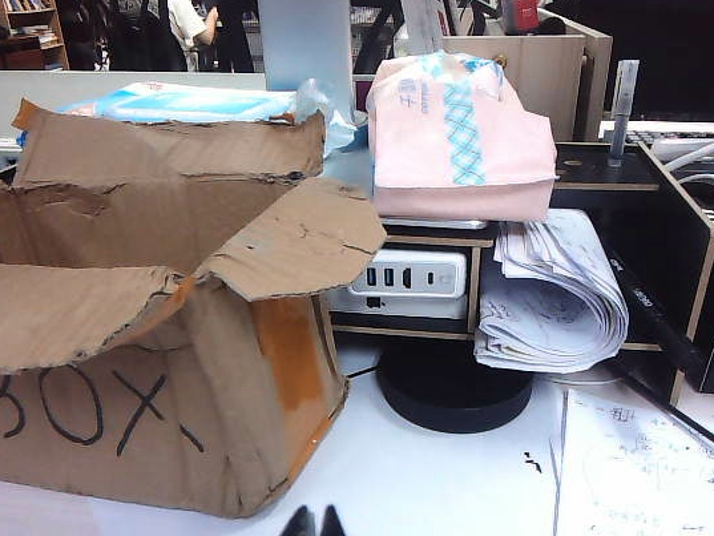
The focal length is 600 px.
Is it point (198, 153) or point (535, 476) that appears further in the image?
point (198, 153)

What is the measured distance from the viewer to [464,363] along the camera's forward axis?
39.4 cm

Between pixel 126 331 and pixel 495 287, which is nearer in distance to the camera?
pixel 126 331

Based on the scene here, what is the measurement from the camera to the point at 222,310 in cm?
25.6

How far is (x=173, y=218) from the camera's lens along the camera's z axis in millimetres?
355

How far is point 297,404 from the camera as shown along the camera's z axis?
0.317 metres

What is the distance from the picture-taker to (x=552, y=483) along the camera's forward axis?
32.4cm

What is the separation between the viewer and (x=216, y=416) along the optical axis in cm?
28.0

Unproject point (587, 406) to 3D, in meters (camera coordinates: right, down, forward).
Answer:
(0.147, 0.089, 0.383)

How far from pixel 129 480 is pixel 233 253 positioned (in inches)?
5.73

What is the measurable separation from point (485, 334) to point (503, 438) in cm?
6.3

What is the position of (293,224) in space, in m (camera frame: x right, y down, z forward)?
(-0.029, -0.020, 0.274)

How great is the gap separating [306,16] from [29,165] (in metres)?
0.229

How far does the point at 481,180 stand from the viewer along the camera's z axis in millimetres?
336

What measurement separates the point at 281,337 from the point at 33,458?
14.9cm

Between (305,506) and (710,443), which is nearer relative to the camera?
(305,506)

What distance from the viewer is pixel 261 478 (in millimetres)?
296
